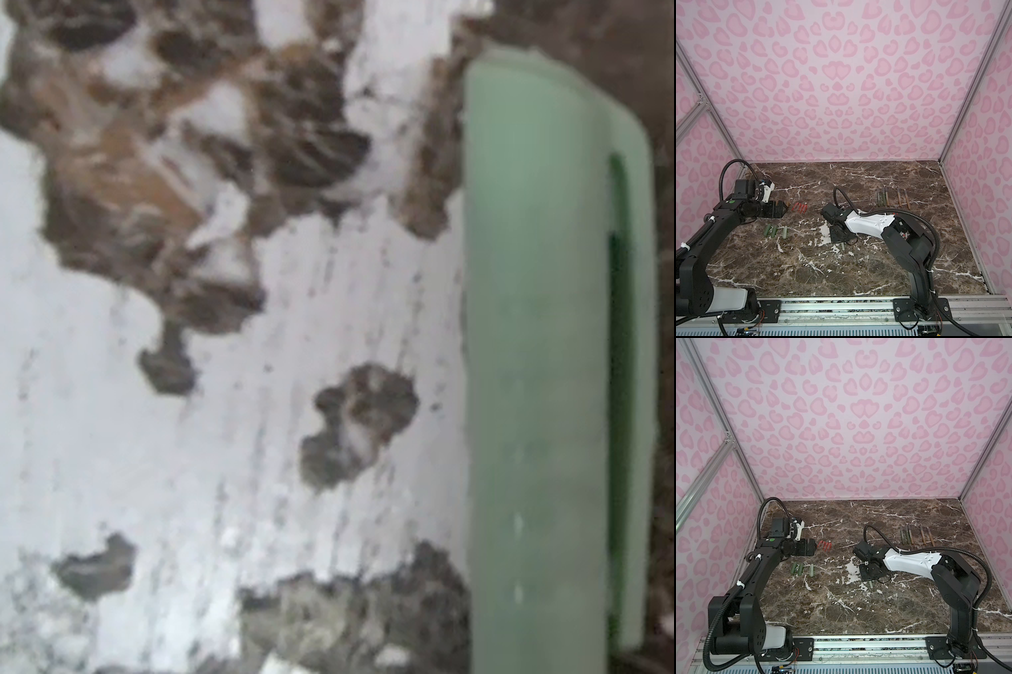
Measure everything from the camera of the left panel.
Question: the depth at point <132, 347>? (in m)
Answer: 0.100

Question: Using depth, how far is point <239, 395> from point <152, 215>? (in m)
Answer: 0.019

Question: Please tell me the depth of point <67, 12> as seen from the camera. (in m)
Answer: 0.096

